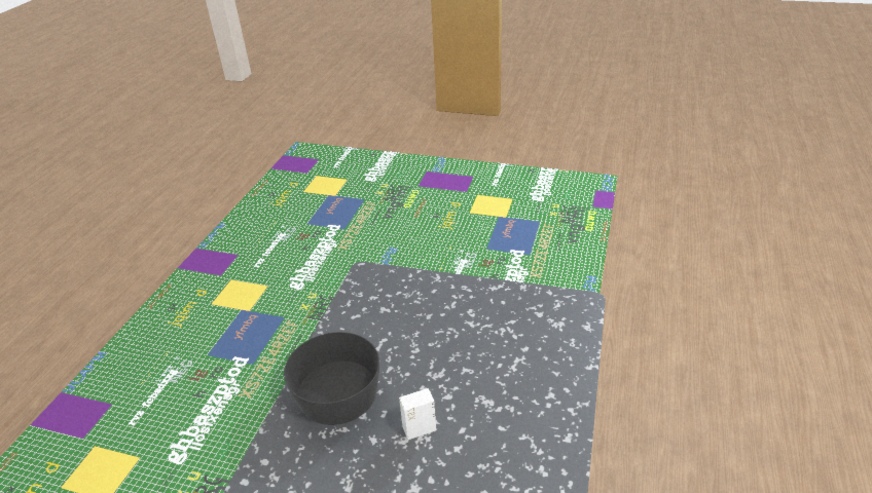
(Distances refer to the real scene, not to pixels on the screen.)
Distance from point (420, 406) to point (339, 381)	6 in
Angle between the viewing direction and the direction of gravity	53 degrees
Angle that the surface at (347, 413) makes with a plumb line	11 degrees
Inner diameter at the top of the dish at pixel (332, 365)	5 in
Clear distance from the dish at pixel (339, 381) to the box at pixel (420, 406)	2 in
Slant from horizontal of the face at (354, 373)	0 degrees
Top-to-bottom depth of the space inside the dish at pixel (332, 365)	2 in
